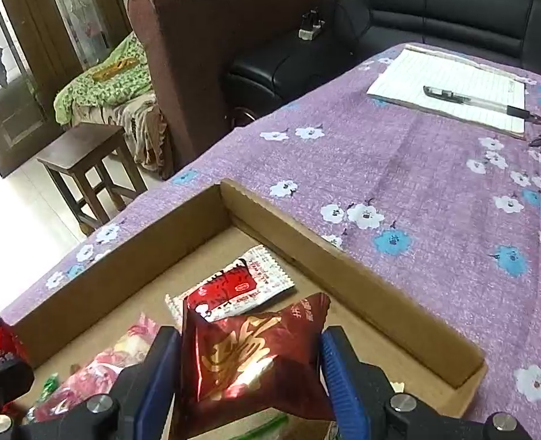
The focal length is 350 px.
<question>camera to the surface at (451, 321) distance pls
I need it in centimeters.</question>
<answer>18 cm</answer>
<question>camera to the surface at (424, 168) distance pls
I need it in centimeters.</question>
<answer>28 cm</answer>
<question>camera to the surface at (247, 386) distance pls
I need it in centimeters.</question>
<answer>10 cm</answer>
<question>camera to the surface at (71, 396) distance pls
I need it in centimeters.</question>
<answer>15 cm</answer>
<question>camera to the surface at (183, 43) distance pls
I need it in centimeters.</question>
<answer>108 cm</answer>
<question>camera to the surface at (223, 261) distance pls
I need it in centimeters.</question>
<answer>24 cm</answer>
